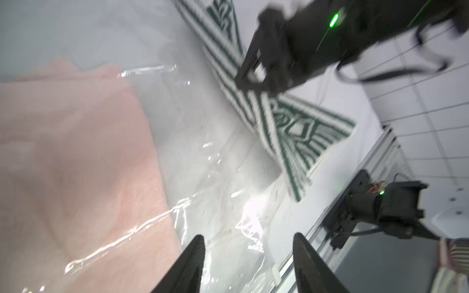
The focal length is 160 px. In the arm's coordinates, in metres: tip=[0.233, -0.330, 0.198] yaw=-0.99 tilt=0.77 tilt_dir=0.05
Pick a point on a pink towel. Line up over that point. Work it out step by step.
Pink towel: at (76, 164)
Going straight down, the gripper lands at: (190, 200)
Gap right in the image ≈ -0.139 m
Gap up in the image ≈ 0.048 m
Image right, in the arm's axes = (cos(yaw), sin(yaw)) = (cos(-0.99), sin(-0.99)) = (0.549, -0.836)
Image up, in the arm's axes = (-sin(yaw), cos(yaw)) = (0.836, 0.549)
Move = gap right × image right + gap up × image up = -0.139 × (0.549, -0.836) + 0.048 × (0.836, 0.549) = (-0.036, 0.143) m
New position = tip + move = (0.233, -0.330) + (-0.036, 0.143) = (0.197, -0.187) m
Length of the move = √((-0.036)² + 0.143²) = 0.147 m
Lined up already (within 0.02 m)? 0.147 ≥ 0.02, so no
